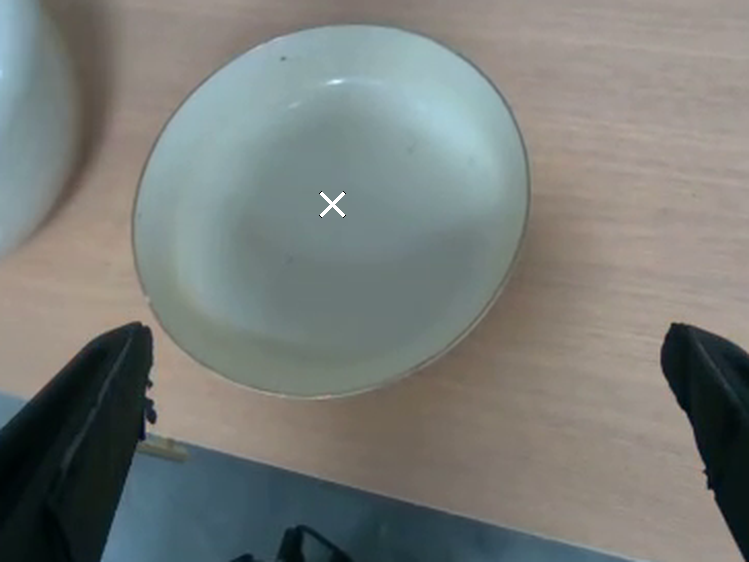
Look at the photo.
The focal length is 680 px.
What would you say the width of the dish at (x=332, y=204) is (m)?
0.146
